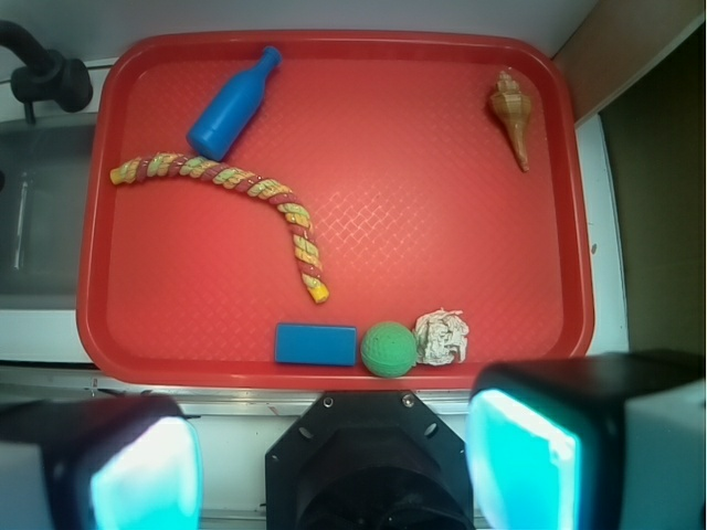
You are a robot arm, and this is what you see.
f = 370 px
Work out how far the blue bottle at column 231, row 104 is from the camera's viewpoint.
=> Approx. 31.3 cm
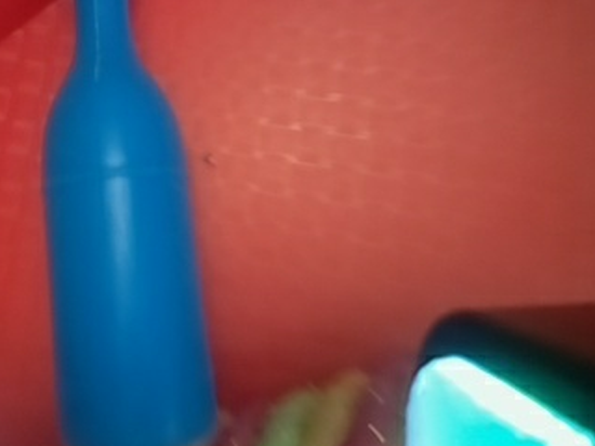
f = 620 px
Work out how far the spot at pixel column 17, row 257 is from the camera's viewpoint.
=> Approx. 17.2 cm
